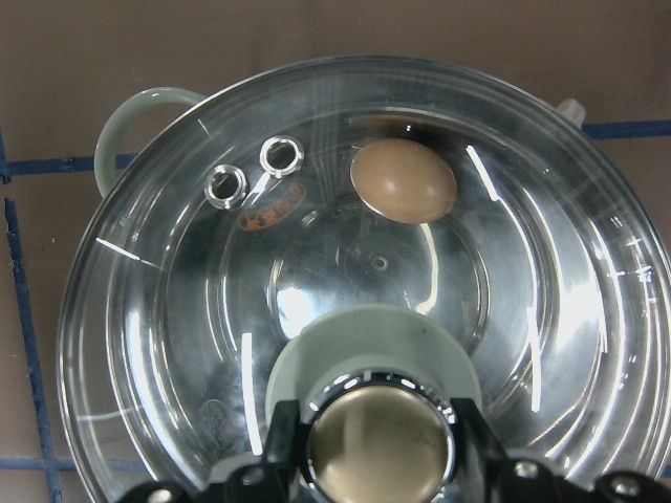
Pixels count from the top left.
Prompt: what's the real distance the spot at pixel (215, 482) to the spot at pixel (144, 25)
Measure in mm. A rough figure will do.
Response: Approximately 312 mm.

Prompt: How far away does the spot at pixel (215, 482) sit from the point where this was shot? Measure in mm. A rough figure will do.
Response: Approximately 112 mm.

Prompt: 100 mm — is the spot at pixel (541, 49) closer than that to the camera?
Response: No.

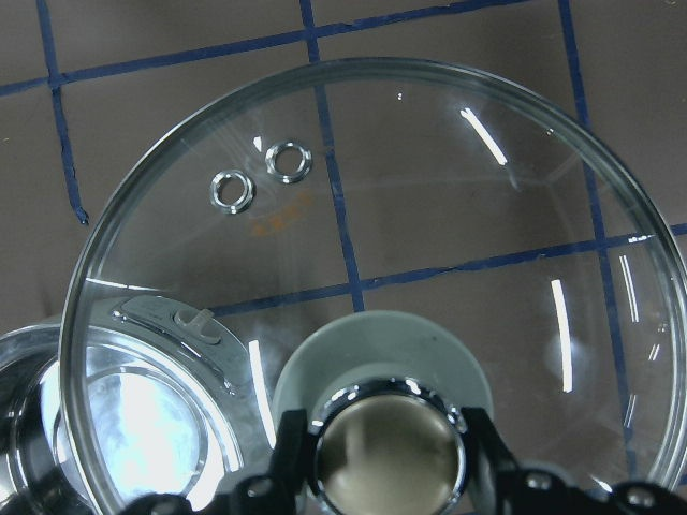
Prompt: what's the real distance the spot at pixel (449, 136) to the spot at pixel (459, 88)
Measure in mm. A rough figure will do.
Response: Approximately 277 mm.

Prompt: How far away does the spot at pixel (272, 237) sit from the point where this was shot? Measure in mm. A rough figure will do.
Response: Approximately 458 mm.

Prompt: 700 mm — is the spot at pixel (271, 60) closer than that to the camera?
Response: Yes.

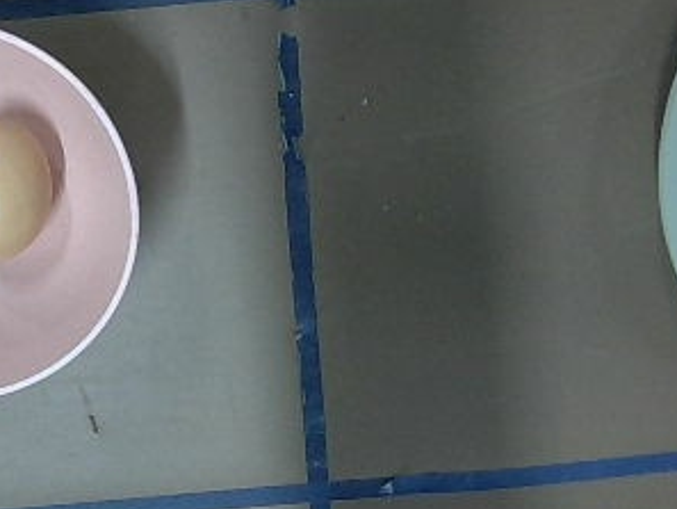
Prompt: what's the real distance the spot at pixel (124, 498) to the spot at pixel (62, 332)
Measure in mm. A rough figure will do.
Response: Approximately 115 mm.

Prompt: How far away does the spot at pixel (363, 322) sit from the point where this was shot? Measure in mm. A rough figure will do.
Response: Approximately 487 mm.

Prompt: 800 mm — is the spot at pixel (372, 304) closer than that to the camera?
Response: Yes.

